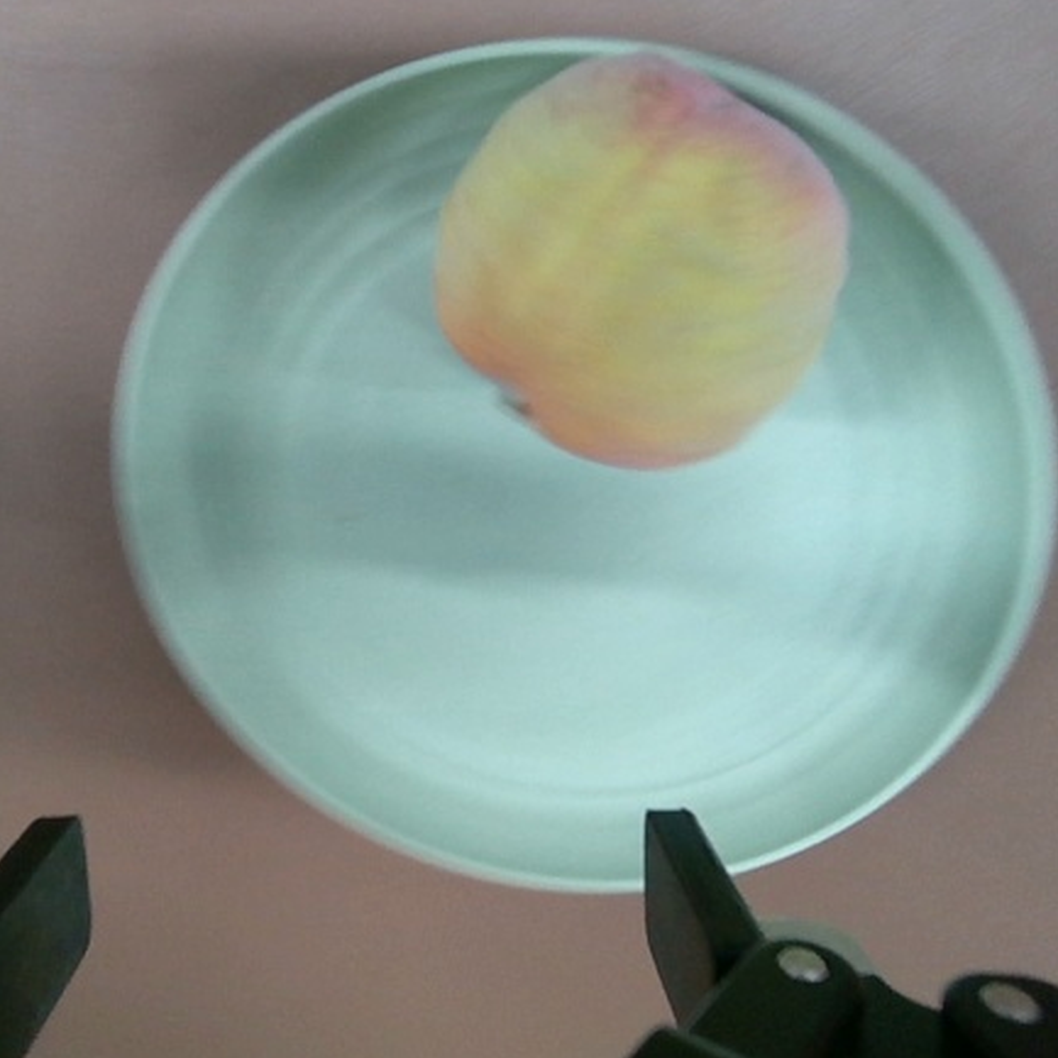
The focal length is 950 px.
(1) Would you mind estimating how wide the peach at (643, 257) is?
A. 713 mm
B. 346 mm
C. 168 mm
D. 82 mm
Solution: D
